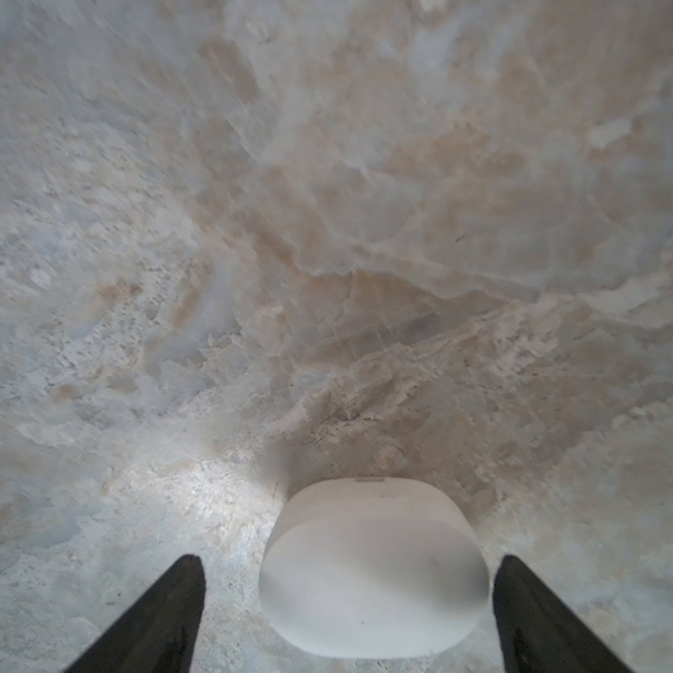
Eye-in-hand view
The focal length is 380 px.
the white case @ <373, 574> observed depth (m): 0.092
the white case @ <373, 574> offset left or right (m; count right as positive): 0.007
